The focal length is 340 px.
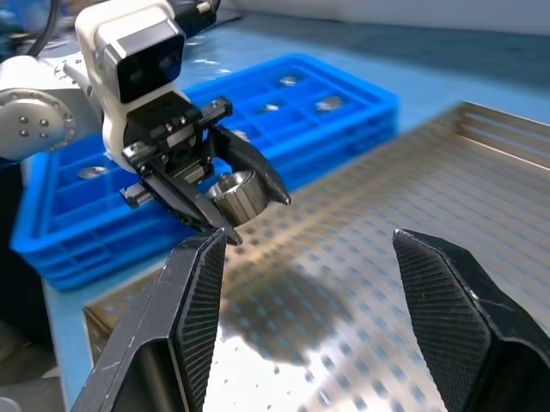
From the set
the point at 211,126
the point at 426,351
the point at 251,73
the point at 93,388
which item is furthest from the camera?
the point at 251,73

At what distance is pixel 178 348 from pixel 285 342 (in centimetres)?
17.6

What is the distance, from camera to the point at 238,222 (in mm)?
187

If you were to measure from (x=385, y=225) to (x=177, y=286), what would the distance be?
24.4 cm

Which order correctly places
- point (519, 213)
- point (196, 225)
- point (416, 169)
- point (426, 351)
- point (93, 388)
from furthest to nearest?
point (416, 169) > point (519, 213) > point (196, 225) > point (426, 351) > point (93, 388)

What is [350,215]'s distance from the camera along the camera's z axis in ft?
0.98

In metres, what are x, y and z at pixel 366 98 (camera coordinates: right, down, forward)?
(0.107, -0.119, 0.364)

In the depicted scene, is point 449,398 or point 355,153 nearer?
point 449,398

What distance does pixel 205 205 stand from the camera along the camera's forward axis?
0.600 feet

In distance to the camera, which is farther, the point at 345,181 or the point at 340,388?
the point at 345,181

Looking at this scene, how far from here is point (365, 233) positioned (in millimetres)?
280

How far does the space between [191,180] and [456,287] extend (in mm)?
180

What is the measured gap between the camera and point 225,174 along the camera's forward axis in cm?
19.4

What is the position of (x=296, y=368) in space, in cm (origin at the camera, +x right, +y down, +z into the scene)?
(1.8, 9.9, 20.8)

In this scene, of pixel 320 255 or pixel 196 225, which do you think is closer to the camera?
pixel 196 225

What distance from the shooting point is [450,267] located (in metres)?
0.07

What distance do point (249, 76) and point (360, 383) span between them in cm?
40.3

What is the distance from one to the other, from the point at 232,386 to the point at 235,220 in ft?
0.35

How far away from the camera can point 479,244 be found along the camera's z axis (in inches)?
9.88

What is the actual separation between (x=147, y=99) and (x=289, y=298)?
164mm

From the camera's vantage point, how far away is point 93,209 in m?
0.32

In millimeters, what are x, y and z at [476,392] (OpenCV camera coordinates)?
(39, 35, 63)

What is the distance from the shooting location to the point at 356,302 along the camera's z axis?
23.4 cm
